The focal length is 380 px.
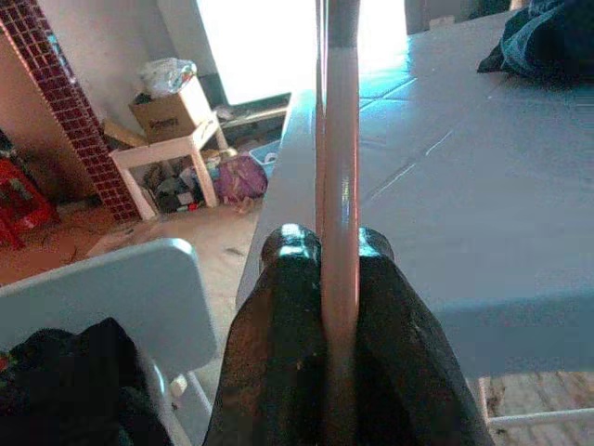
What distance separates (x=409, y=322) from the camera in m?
0.06

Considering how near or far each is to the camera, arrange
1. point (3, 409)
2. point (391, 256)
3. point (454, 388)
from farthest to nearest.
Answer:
1. point (3, 409)
2. point (391, 256)
3. point (454, 388)

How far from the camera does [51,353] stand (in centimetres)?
35.3

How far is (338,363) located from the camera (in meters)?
0.06

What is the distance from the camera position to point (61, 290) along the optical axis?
411 mm

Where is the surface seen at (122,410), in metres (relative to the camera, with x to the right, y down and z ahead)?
(-0.133, 0.140, 0.279)

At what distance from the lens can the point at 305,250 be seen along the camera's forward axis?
0.08m

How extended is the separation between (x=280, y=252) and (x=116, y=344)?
1.126ft

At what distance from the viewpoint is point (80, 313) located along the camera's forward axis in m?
0.42

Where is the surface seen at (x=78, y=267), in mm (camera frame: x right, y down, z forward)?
(-247, 49, 414)

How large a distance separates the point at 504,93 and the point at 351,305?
13.88 inches

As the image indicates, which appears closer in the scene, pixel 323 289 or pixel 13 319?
pixel 323 289

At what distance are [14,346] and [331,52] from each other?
49.6 cm

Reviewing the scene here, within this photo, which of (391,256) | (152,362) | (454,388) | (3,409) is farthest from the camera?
(152,362)

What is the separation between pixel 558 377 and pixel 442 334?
99.2 centimetres

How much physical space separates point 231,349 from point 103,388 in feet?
0.98

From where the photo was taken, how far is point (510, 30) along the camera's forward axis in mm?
355

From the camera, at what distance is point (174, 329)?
0.44 meters

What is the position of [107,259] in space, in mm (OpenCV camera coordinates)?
(-216, 41, 417)

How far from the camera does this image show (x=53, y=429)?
27.4cm

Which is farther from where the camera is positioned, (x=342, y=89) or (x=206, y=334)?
(x=206, y=334)

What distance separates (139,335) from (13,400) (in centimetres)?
13.5

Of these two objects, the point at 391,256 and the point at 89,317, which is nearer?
the point at 391,256
